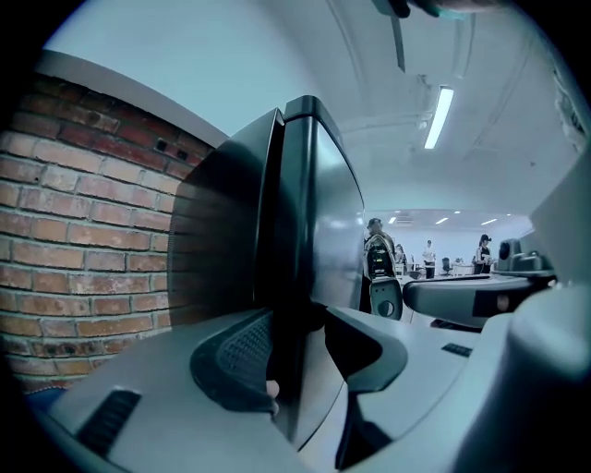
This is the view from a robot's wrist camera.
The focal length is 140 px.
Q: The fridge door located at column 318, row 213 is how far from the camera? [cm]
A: 9.9 centimetres
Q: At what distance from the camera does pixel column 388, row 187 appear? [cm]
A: 276.7 centimetres
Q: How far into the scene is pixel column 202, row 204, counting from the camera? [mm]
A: 151 millimetres
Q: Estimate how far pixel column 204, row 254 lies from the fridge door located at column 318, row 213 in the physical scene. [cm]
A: 13.2 centimetres
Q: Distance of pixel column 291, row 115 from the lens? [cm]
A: 10.3 centimetres
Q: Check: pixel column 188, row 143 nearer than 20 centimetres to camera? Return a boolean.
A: false
